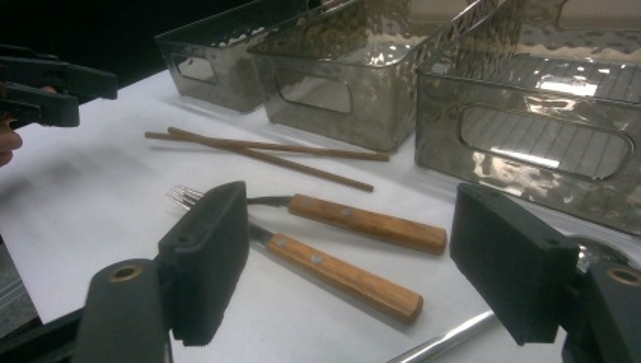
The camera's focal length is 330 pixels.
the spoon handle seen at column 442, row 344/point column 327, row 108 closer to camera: The spoon handle seen at column 442, row 344
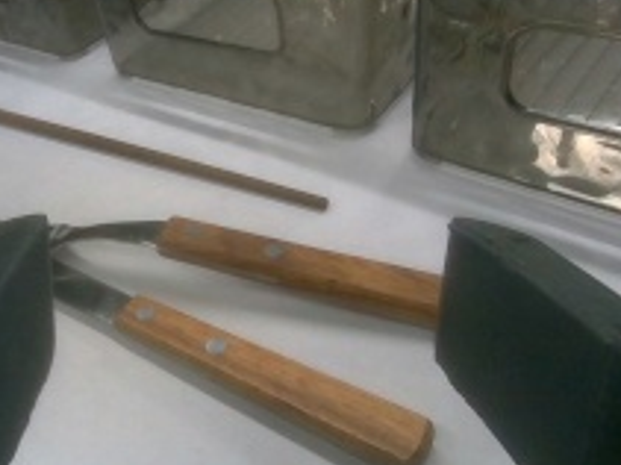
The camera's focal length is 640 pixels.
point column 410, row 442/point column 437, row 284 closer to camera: Point column 410, row 442
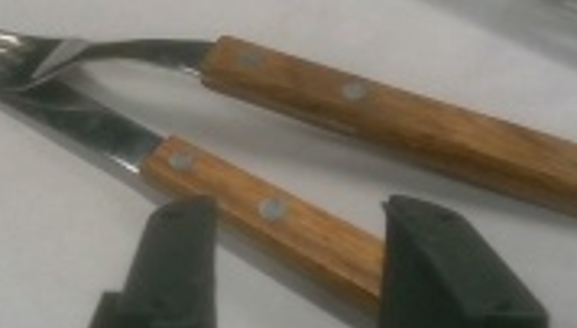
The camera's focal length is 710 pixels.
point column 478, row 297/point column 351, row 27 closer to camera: Point column 478, row 297
